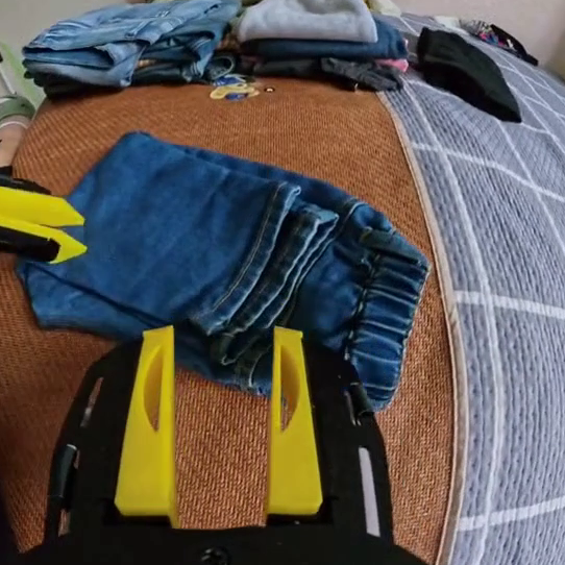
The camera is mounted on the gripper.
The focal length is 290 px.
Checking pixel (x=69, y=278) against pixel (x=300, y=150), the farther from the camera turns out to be pixel (x=300, y=150).
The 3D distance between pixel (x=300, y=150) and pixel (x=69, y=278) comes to 12.7 in.
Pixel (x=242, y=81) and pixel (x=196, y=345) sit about 19.1 in from each other.
